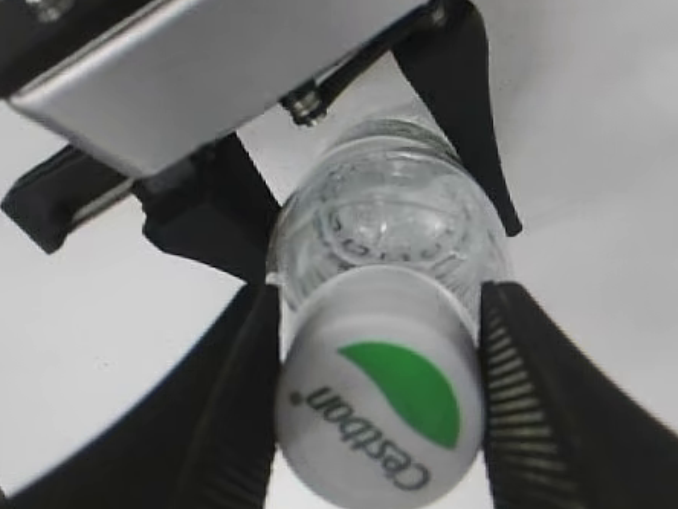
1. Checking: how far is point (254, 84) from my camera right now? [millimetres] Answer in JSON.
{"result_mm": 107}
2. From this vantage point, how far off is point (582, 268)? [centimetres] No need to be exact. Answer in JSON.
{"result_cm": 27}
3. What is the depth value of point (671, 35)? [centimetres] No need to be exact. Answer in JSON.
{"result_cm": 25}
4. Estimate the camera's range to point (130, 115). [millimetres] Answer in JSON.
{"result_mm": 105}
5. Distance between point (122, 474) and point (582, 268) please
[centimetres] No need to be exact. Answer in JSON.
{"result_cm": 23}
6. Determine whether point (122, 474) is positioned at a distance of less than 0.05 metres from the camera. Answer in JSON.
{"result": false}
